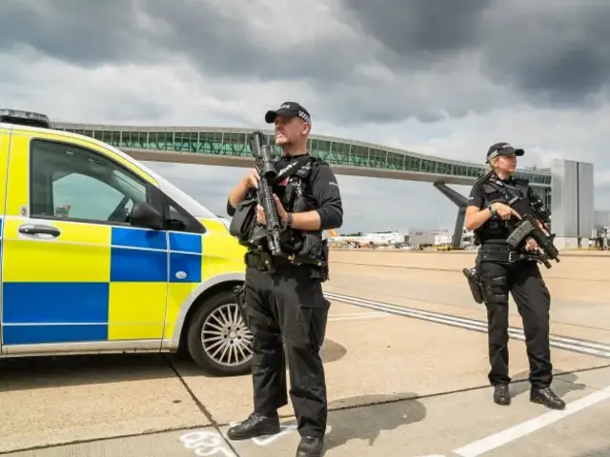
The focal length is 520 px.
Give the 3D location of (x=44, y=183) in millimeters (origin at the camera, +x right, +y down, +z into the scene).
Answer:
(-1768, -307, 3553)

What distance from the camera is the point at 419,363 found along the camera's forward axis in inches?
179

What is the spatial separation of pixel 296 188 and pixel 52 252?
1.81 m

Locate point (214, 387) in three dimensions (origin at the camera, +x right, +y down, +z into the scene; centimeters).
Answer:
(-63, 111, 367)

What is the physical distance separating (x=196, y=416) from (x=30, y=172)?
1952 millimetres

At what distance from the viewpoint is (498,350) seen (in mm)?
3596

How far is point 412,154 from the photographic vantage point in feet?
252

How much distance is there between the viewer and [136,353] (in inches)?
181

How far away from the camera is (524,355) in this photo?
495cm

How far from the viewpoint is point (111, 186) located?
12.5 feet

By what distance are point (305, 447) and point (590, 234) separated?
72919 mm

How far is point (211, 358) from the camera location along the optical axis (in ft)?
12.7

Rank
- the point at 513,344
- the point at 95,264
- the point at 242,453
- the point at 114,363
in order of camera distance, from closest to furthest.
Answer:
the point at 242,453 < the point at 95,264 < the point at 114,363 < the point at 513,344

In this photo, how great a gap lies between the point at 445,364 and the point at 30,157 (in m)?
3.63

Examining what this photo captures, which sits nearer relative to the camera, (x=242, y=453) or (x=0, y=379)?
(x=242, y=453)

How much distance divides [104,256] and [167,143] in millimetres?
58183

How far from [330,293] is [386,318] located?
3.64 m

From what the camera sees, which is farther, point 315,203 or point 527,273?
point 527,273

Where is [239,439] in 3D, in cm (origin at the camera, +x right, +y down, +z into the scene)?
(-34, 111, 274)

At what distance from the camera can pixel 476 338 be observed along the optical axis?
5754mm

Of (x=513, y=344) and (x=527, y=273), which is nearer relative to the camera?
(x=527, y=273)

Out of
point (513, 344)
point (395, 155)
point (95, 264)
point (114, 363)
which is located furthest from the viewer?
point (395, 155)

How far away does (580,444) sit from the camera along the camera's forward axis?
282cm
